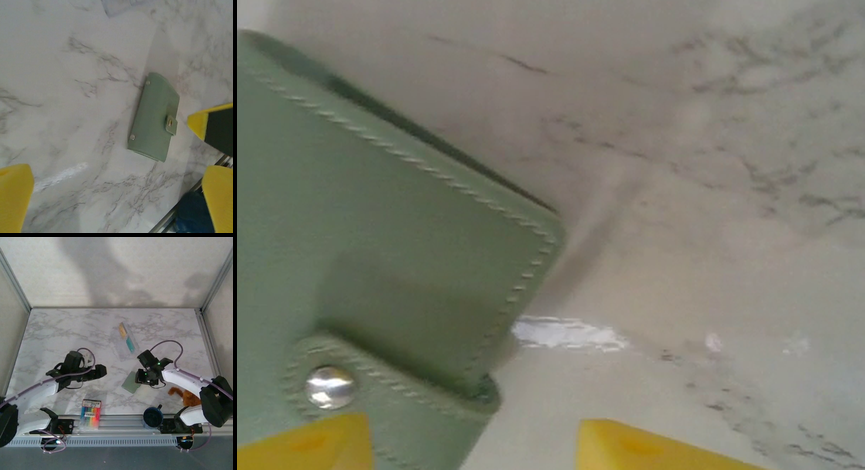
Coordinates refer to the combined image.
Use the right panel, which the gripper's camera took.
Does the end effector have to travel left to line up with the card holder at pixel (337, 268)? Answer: yes
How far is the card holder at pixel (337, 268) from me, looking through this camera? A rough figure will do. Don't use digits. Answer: eleven centimetres
